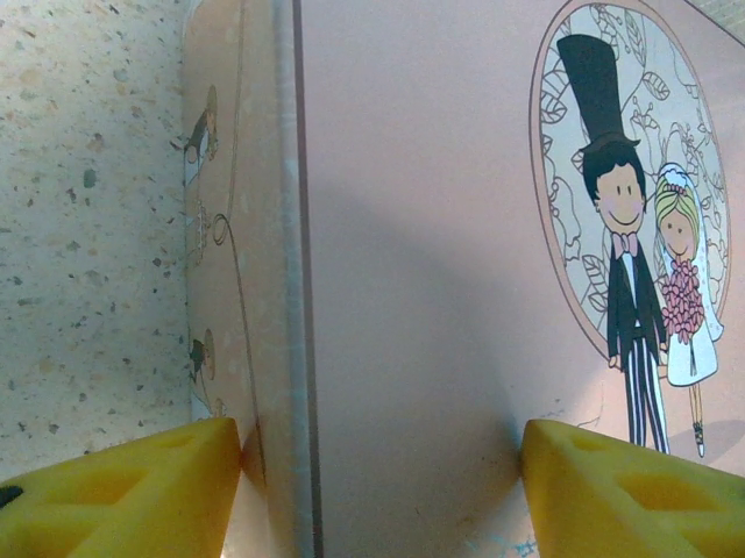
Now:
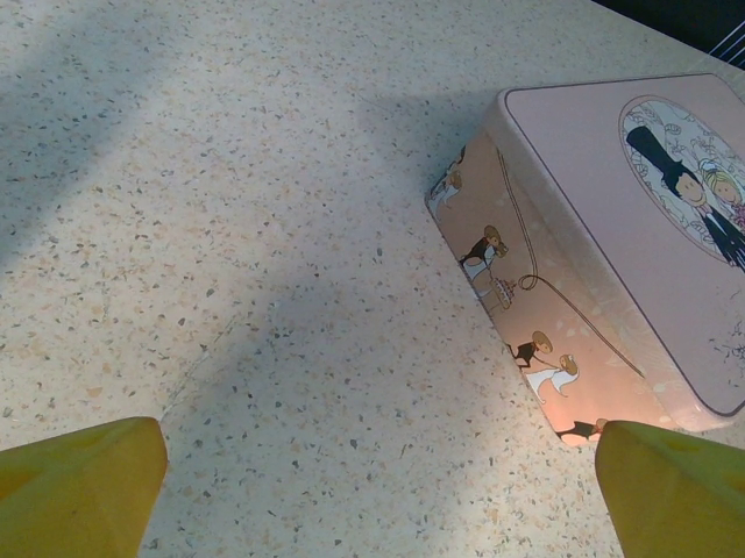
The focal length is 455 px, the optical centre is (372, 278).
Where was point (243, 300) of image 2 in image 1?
out of view
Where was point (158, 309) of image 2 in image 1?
out of view
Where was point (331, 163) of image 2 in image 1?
out of view
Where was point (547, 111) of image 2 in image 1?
out of view
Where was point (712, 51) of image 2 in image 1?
out of view
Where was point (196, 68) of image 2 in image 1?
out of view
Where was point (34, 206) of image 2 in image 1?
out of view
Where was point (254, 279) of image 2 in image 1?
out of view
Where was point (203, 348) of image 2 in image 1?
out of view
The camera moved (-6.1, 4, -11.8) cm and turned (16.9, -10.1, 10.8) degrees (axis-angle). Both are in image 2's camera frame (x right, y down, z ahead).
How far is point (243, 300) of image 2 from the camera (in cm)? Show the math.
In image 1: out of view, so can't triangulate
Depth ≈ 21.8 cm
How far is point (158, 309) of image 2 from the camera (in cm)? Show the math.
In image 1: out of view, so can't triangulate
Depth ≈ 20.2 cm
